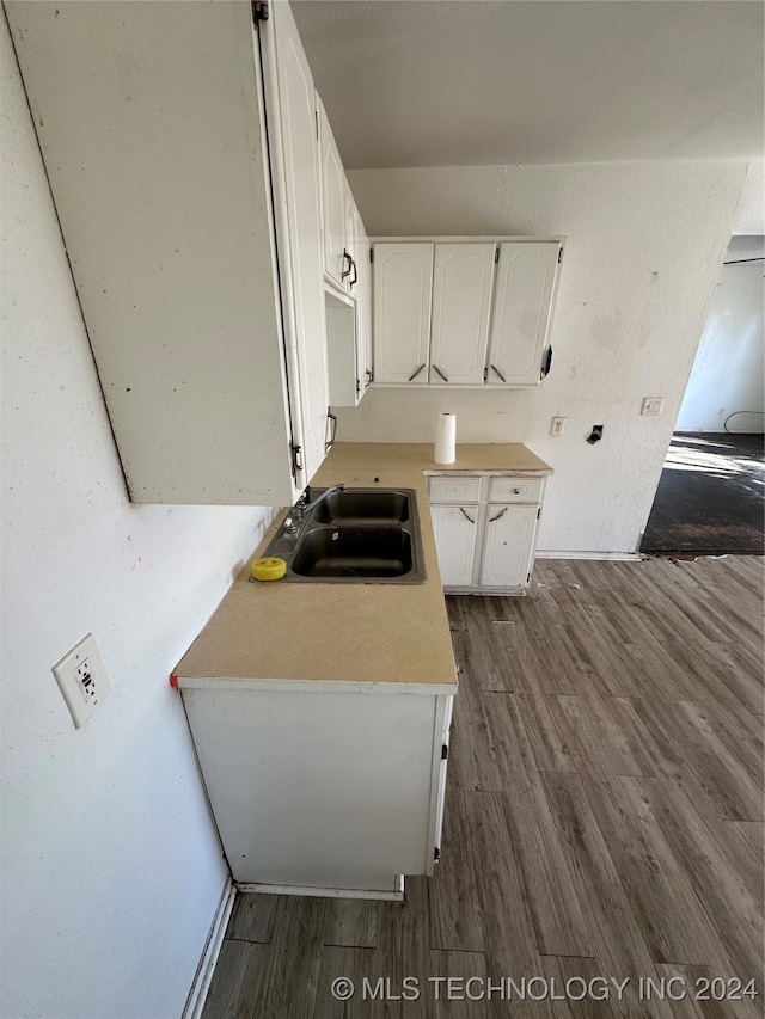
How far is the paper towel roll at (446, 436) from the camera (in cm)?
240.2
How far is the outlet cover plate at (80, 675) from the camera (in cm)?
65.7
